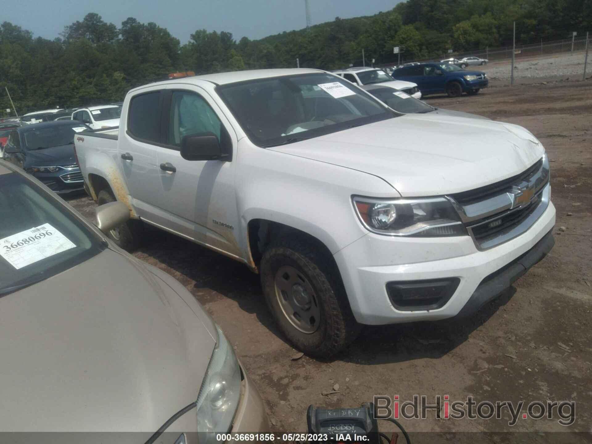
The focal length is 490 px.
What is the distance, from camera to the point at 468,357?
3.11 m

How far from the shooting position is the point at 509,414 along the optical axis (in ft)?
8.61

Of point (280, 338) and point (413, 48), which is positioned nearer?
point (280, 338)

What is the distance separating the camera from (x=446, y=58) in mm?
52938

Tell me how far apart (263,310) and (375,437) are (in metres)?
1.88

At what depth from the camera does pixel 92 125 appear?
15.6 metres

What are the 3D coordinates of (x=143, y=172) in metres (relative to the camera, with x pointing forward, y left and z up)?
(4.55, 1.40, 0.46)

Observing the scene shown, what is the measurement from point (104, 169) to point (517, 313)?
4202mm

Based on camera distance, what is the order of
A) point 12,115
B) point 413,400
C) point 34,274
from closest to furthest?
point 34,274 < point 413,400 < point 12,115

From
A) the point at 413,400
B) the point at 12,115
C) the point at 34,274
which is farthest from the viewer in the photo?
the point at 12,115

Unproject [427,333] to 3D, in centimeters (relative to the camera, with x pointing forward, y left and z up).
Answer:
(343, -92, -77)

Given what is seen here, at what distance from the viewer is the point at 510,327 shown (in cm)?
337

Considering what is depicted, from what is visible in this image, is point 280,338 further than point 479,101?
No

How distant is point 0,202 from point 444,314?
248 centimetres

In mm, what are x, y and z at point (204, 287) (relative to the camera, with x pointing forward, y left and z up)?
(4637, 857, -613)

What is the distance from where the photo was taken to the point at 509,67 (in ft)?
124

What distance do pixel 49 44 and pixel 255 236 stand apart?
8646 cm

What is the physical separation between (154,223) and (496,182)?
3.16 metres

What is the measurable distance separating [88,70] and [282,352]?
5708cm

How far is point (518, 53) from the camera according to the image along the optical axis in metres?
45.6

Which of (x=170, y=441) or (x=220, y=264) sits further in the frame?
(x=220, y=264)

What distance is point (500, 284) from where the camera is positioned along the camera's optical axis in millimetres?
2803

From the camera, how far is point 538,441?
2.44 m
